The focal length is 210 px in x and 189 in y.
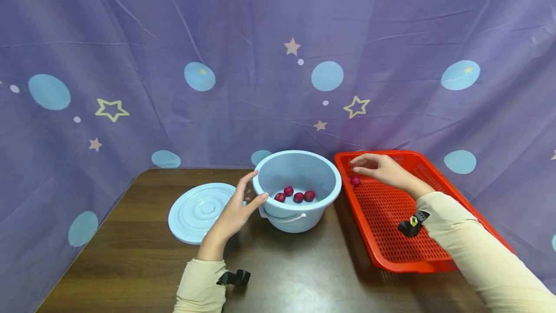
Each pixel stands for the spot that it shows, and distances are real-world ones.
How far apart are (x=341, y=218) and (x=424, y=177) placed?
277 millimetres

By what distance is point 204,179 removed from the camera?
0.66 m

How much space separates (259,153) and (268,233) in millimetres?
264

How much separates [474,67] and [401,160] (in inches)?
11.61

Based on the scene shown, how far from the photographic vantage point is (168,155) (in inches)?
25.77

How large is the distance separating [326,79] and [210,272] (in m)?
0.48

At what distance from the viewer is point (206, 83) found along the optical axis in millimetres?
502

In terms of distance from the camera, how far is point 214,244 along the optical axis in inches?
14.15

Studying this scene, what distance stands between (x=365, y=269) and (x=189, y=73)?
63.5 centimetres

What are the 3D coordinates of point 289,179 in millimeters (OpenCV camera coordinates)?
(16, 72, 585)

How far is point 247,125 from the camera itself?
587mm

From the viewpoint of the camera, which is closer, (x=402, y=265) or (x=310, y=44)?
(x=402, y=265)

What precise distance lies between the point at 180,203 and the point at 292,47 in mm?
502

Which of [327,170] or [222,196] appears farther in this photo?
[222,196]

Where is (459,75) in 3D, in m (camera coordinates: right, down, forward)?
(0.415, -0.214, 0.489)

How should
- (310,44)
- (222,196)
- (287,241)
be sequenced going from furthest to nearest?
(222,196)
(287,241)
(310,44)

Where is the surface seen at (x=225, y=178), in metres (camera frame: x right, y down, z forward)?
(-0.186, 0.079, 0.660)

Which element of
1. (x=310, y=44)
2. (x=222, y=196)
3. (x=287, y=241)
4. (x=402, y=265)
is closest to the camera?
(x=402, y=265)

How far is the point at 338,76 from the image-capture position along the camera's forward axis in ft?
1.55

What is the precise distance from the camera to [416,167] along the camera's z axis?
600mm

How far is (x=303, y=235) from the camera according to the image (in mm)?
512

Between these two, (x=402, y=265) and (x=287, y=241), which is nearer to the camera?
(x=402, y=265)

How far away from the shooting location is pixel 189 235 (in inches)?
19.63
